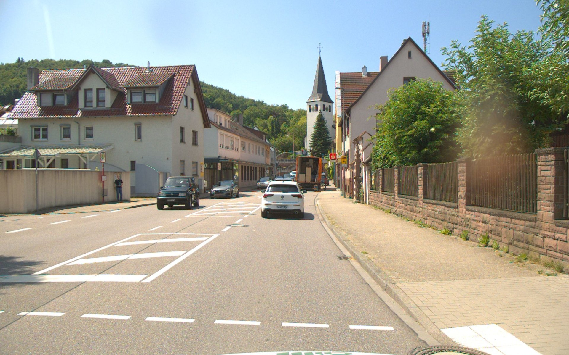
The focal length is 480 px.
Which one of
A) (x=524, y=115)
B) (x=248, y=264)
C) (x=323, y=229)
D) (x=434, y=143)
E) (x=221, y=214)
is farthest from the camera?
(x=221, y=214)

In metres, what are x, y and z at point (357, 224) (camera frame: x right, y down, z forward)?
(2.23, 1.56, 15.56)

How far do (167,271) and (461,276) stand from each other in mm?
4644

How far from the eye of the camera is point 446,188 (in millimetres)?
13068

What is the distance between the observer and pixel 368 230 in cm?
1399

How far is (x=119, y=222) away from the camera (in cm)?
1739

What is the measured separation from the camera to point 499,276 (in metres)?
7.04

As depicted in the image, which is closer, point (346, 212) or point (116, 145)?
point (346, 212)

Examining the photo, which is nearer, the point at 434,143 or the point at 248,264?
the point at 248,264

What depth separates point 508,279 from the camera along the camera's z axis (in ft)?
22.5

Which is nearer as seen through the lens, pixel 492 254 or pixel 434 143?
pixel 492 254

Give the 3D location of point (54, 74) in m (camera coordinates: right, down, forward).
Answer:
(-23.08, -9.46, 47.11)

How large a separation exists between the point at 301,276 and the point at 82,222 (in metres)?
12.9

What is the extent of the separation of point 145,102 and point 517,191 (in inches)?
1490

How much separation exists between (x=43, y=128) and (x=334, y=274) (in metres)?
42.0

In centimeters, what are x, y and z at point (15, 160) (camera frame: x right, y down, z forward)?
(-2304, -111, 4024)

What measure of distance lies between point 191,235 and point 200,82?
36.0 meters

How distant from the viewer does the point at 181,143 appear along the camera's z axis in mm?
43339

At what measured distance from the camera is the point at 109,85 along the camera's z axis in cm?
4141

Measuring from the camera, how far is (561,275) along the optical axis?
22.7ft

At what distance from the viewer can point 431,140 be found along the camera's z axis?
63.2 ft

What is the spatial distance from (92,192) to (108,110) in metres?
14.8

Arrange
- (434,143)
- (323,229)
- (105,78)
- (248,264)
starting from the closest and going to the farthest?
(248,264)
(323,229)
(434,143)
(105,78)
